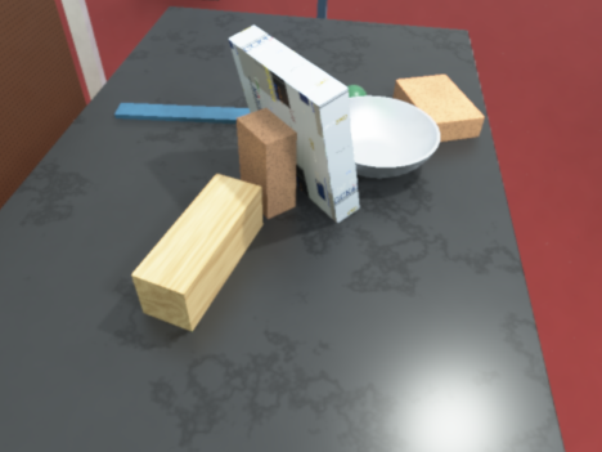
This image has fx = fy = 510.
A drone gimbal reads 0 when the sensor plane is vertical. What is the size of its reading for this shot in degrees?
45 degrees
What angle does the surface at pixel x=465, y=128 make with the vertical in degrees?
0 degrees
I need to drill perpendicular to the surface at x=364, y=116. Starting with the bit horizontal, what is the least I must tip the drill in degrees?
38 degrees
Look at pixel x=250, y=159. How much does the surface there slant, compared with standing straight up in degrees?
0 degrees
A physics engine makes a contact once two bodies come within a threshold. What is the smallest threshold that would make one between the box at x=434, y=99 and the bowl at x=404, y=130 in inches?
0.4 inches
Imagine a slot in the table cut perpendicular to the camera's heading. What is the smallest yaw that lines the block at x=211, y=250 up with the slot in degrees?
68 degrees
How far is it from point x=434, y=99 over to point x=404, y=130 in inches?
3.0 inches
